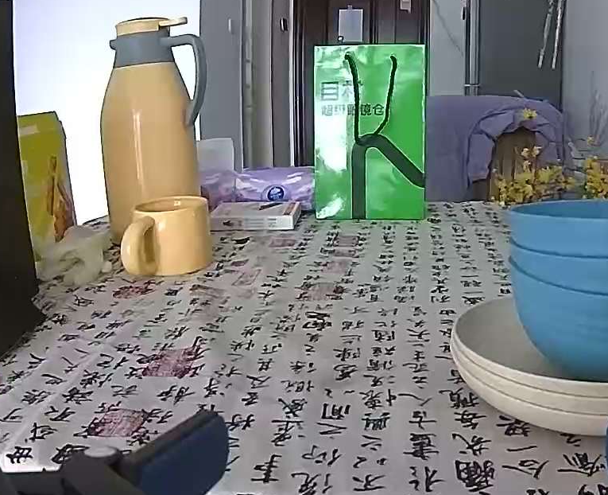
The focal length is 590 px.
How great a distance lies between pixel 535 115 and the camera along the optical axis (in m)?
1.449

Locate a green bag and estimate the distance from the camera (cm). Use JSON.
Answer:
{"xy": [371, 130], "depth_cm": 89.7}

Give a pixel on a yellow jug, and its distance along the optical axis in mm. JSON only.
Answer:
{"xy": [149, 130], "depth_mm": 782}

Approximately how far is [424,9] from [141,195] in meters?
4.665

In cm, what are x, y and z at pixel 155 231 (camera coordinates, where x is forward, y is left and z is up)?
(67.3, 17.3, 1.8)

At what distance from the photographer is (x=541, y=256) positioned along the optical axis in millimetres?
314

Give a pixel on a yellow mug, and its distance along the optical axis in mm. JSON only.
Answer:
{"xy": [168, 238], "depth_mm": 675}

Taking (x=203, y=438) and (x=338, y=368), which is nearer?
(x=203, y=438)

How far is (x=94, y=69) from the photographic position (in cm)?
315.0

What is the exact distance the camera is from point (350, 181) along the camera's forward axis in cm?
92.1

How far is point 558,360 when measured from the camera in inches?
12.94

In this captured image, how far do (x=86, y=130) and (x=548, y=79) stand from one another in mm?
2700

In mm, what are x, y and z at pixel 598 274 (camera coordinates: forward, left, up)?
(288, -156, -14)

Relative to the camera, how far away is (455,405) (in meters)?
0.377

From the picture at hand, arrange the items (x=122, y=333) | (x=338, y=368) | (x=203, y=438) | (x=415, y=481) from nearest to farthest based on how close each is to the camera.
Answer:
(x=203, y=438), (x=415, y=481), (x=338, y=368), (x=122, y=333)

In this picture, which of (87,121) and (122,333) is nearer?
(122,333)

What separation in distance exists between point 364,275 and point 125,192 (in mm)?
367

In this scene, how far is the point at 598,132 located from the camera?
2494 mm

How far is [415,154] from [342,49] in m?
0.199

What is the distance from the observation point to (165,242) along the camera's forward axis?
67.6 cm
